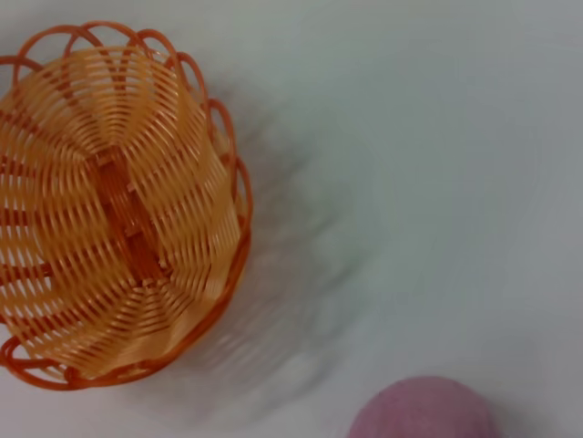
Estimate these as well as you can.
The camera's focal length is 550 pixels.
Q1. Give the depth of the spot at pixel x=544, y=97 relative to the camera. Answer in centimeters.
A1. approximately 24.9 centimeters

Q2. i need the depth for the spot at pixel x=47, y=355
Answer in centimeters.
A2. approximately 20.5 centimeters

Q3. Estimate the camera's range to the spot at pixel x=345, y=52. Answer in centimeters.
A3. approximately 28.1 centimeters

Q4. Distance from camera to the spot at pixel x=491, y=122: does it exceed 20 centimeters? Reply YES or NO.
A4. YES

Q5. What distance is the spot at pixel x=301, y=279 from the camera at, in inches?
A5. approximately 9.3 inches

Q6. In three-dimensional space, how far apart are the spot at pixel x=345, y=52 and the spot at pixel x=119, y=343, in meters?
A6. approximately 0.175 meters

